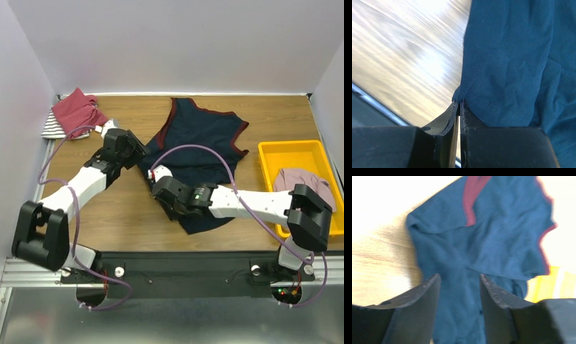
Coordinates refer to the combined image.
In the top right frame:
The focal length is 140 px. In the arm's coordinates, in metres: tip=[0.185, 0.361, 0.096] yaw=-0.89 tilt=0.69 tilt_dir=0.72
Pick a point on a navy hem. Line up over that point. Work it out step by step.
Navy hem: pixel (487, 103)
Going straight down, the gripper lands at: (462, 91)
Error right in the image ≈ 0.036 m
Error up in the image ≈ -0.022 m
Image right, in the arm's axes = (cos(yaw), sin(yaw)) = (cos(-0.89), sin(-0.89)) = (0.629, -0.777)
Image up, in the arm's axes = (-sin(yaw), cos(yaw)) = (0.777, 0.629)
Move = error right × image right + error up × image up = 0.036 × (0.629, -0.777) + (-0.022) × (0.777, 0.629) = (0.006, -0.042) m
Target = tip + move = (0.185, 0.361) + (0.006, -0.042) = (0.191, 0.319) m
Distance to move = √(0.006² + (-0.042)²) = 0.042 m
Lined up already (within 0.02 m)? 0.042 ≥ 0.02, so no
